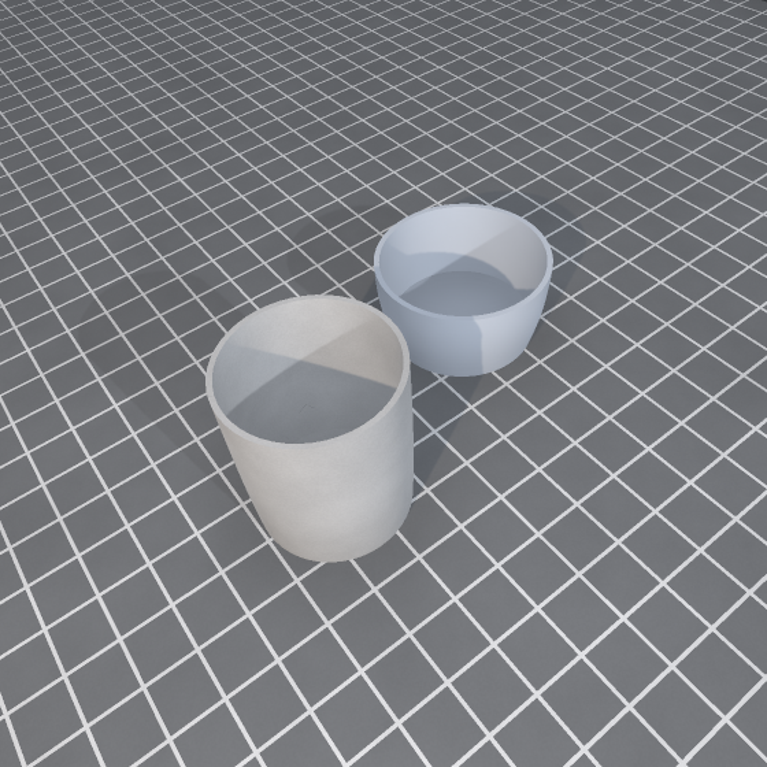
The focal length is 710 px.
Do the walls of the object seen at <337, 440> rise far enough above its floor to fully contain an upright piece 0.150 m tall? nope
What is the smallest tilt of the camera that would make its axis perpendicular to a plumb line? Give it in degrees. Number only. 50
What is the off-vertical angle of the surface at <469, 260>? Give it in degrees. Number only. 10
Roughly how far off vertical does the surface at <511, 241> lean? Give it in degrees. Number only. 5
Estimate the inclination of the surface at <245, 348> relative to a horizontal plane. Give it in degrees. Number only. 90
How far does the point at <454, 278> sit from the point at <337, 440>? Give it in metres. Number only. 0.174
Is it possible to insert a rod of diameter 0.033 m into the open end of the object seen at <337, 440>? yep
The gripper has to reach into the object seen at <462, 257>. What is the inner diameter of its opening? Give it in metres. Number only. 0.075
